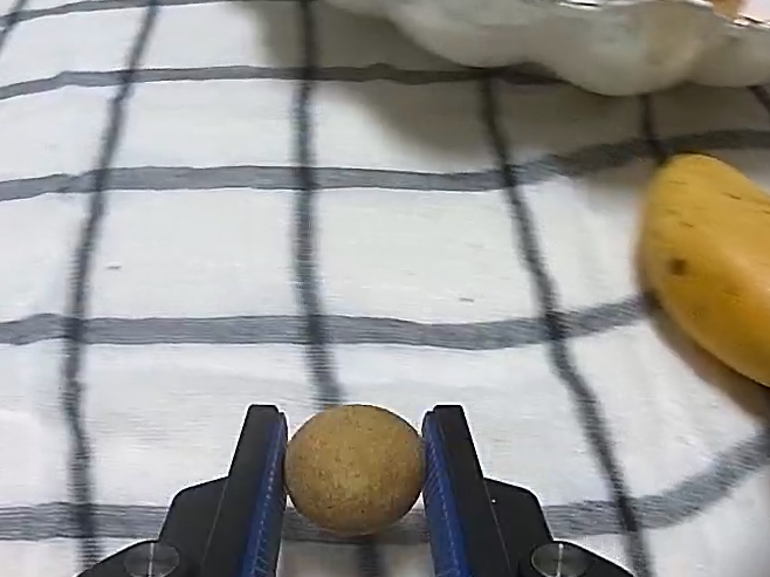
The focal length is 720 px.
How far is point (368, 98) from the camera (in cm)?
23.4
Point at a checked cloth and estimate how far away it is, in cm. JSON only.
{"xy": [111, 191], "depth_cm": 20.4}
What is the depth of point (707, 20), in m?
0.163
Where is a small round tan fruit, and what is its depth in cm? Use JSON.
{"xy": [351, 460], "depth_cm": 10.5}
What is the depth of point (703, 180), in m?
0.173
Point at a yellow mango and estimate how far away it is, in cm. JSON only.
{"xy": [728, 259], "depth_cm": 15.4}
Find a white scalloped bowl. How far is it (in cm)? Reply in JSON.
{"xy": [514, 0], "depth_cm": 17.5}
